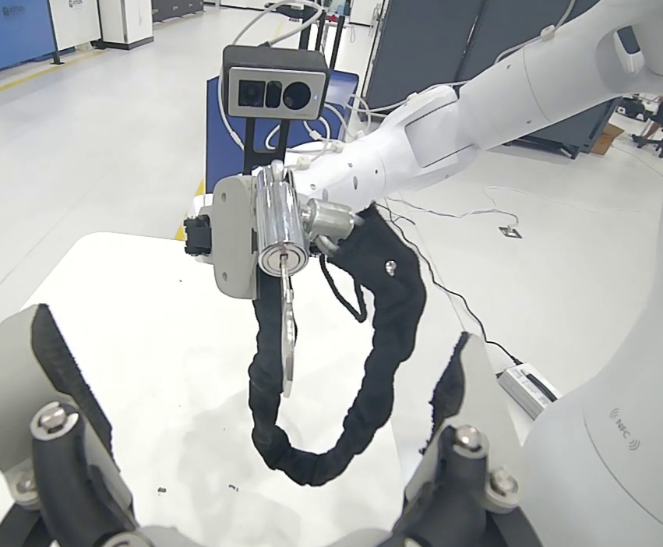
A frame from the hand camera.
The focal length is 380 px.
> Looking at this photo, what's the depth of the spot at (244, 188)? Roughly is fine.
Roughly 7 inches
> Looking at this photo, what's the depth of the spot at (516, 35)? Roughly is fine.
Roughly 139 inches
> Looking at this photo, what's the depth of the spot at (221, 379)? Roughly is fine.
Roughly 20 inches
